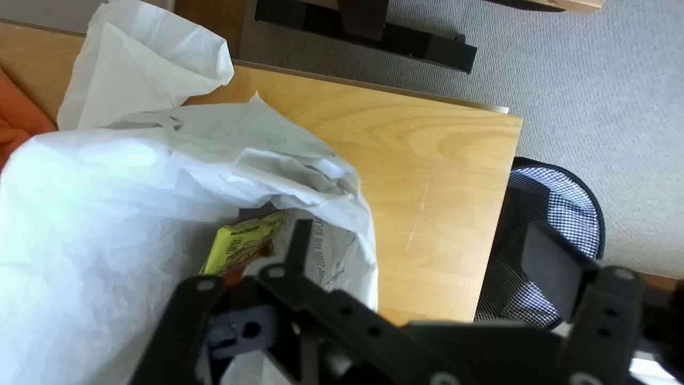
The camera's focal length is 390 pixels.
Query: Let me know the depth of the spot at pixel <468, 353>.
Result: 3.4 in.
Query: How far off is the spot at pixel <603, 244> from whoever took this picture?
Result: 34.4 in.
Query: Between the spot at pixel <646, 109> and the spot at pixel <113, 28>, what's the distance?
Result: 56.3 in.
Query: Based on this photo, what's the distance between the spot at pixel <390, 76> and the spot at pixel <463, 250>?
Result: 33.9 in.
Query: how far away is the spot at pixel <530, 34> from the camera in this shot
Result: 47.1 in.
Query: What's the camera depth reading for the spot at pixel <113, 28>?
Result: 17.6 in.
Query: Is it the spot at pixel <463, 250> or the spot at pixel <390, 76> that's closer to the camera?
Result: The spot at pixel <463, 250>.
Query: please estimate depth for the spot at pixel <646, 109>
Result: 48.1 in.
